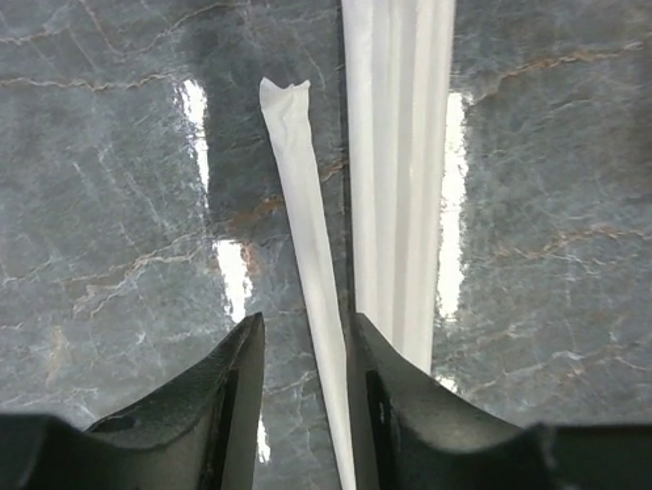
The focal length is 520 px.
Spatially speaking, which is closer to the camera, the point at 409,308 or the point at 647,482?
the point at 647,482

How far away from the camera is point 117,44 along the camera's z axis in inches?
5.46

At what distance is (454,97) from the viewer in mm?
155

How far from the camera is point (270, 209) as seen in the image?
0.165 meters

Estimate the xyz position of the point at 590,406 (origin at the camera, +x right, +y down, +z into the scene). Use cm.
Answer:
(11.3, 6.9, 21.9)

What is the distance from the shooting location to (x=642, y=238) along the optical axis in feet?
0.601

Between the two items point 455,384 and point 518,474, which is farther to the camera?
point 455,384

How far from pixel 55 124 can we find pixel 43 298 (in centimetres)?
6.1

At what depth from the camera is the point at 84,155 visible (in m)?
0.151

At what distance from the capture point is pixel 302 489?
22.5cm

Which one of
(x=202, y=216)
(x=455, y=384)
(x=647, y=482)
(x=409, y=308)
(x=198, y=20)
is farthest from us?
(x=455, y=384)

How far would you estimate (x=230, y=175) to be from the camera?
0.158 meters

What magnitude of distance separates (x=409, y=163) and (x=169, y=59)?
0.250 ft

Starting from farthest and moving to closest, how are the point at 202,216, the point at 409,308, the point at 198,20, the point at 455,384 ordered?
the point at 455,384 → the point at 409,308 → the point at 202,216 → the point at 198,20

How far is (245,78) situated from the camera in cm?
14.6

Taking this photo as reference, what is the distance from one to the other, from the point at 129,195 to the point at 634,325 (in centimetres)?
19.2

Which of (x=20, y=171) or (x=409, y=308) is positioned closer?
(x=20, y=171)

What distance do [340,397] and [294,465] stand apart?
44 mm

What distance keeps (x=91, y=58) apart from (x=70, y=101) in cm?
1.4

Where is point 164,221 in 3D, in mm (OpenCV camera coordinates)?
(-52, -7, 163)

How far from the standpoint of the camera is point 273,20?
14.0cm

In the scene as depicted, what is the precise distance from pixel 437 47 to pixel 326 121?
0.037 meters

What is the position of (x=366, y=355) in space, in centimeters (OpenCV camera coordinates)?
(0.8, 2.3, 10.6)
